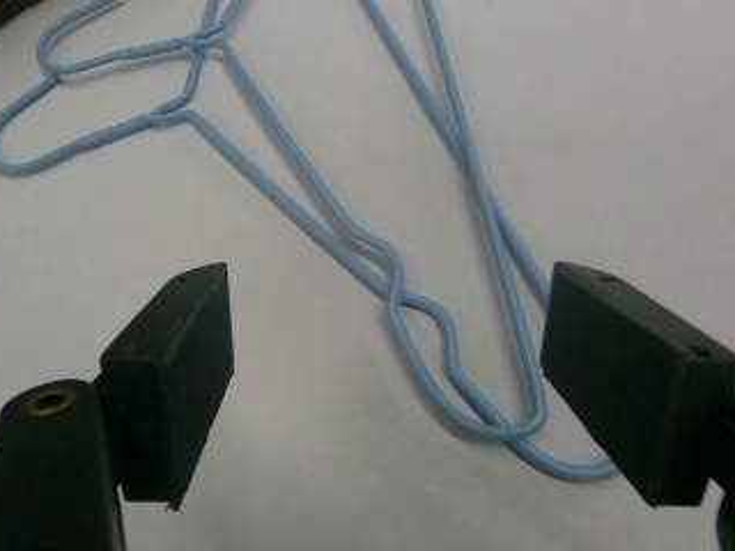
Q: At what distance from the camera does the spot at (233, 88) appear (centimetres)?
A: 23.1 cm
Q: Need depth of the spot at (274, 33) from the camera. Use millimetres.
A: 244 mm
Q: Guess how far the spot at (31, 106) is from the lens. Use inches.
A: 9.4 in
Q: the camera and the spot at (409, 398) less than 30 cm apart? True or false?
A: true
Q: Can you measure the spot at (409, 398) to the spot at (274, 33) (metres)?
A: 0.188 m
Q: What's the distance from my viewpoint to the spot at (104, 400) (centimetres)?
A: 6.6 cm
